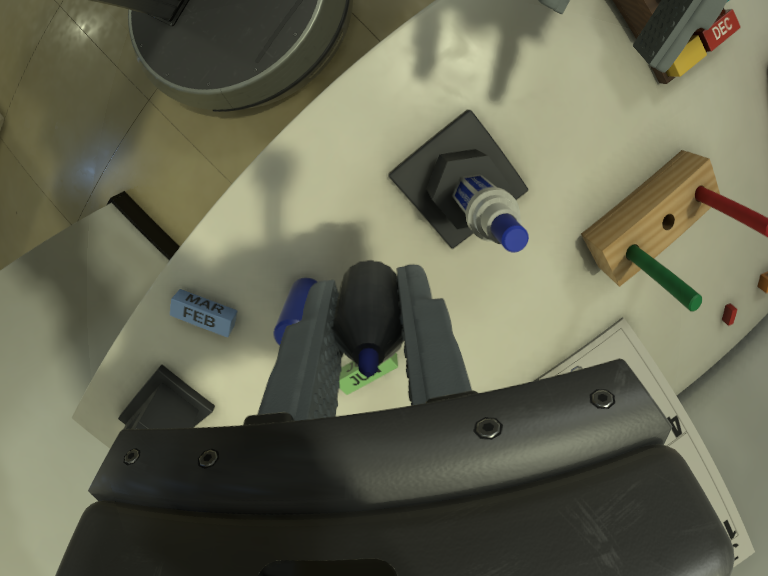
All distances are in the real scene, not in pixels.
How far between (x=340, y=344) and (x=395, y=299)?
0.99 inches

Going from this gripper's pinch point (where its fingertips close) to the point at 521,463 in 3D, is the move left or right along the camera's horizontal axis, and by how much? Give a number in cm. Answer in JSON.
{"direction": "right", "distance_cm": 2.6}

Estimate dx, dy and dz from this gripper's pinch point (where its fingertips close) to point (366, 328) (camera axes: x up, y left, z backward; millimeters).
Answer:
(-10, 0, 36)

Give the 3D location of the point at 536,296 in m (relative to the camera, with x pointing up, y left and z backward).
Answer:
(-0.008, -0.142, -0.334)

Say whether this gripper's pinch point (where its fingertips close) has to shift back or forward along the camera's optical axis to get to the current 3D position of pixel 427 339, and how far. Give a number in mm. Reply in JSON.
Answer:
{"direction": "back", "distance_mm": 51}

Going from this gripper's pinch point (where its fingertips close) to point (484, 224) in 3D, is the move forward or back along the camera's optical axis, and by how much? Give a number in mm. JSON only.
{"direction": "forward", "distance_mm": 34}

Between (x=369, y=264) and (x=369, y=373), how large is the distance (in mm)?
52

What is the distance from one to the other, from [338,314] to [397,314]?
19 millimetres

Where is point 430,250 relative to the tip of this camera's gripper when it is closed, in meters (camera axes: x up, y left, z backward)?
(0.034, -0.044, -0.159)

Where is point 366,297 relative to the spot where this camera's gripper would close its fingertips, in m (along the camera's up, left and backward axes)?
(-0.001, 0.000, 0.029)

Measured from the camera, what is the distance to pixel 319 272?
1.048 ft

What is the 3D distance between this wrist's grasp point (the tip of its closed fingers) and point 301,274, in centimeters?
18.0

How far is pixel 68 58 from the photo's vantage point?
0.783 meters

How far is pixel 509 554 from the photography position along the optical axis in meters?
0.037

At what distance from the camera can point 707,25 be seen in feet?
0.270

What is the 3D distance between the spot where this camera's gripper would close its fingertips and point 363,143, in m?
0.161

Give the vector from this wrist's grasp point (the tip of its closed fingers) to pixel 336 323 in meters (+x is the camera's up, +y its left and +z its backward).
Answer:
(-0.009, 0.010, 0.029)

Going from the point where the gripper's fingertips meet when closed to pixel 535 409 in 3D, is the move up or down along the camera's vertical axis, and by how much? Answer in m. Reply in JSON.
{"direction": "down", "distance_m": 0.018}

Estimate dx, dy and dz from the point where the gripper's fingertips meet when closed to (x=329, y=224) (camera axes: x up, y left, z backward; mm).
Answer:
(54, 38, -147)

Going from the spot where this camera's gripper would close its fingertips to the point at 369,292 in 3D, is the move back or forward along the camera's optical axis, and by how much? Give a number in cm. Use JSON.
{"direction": "back", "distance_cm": 2.6}
